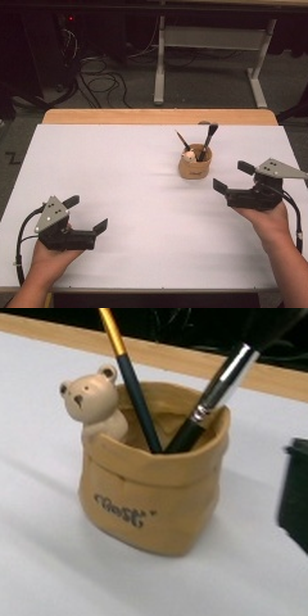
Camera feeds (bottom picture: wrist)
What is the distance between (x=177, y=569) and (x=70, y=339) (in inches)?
16.08

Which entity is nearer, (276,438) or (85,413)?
(85,413)

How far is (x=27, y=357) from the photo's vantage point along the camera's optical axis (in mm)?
451

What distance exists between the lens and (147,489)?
0.657 feet

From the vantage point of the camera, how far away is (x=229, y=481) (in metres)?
0.289

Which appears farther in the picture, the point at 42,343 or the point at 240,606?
the point at 42,343

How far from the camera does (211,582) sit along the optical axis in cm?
22.5

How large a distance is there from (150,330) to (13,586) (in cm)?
159.9

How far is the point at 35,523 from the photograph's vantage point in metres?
0.251

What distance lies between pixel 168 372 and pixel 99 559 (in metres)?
0.245

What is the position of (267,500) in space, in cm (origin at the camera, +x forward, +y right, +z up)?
(27.6, 7.1, -2.4)

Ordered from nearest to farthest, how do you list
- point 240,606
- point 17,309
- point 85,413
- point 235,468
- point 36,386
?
point 85,413 → point 240,606 → point 235,468 → point 36,386 → point 17,309

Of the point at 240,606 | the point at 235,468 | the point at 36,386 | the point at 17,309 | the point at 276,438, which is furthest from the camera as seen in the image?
the point at 17,309

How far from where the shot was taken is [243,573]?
231 millimetres

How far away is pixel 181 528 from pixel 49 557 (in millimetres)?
80

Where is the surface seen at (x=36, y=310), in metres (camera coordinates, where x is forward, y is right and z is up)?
(1.464, -0.458, 0.600)

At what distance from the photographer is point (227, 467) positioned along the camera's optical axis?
0.987 ft

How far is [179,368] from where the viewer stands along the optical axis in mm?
463

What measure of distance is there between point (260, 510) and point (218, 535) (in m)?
0.036

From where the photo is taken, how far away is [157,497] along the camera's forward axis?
203mm

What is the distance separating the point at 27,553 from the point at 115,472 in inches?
3.27

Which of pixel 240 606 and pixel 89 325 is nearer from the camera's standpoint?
pixel 240 606

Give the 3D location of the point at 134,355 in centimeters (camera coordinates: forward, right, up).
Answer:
(49.6, -2.6, 13.5)
